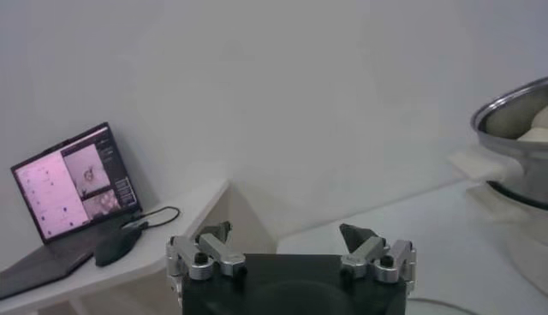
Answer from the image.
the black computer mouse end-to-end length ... 10.2 cm
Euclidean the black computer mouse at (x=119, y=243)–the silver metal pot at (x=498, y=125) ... 63.6 cm
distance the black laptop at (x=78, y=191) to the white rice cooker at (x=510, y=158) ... 92.6 cm
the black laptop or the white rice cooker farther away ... the black laptop
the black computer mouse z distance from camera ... 49.6 cm
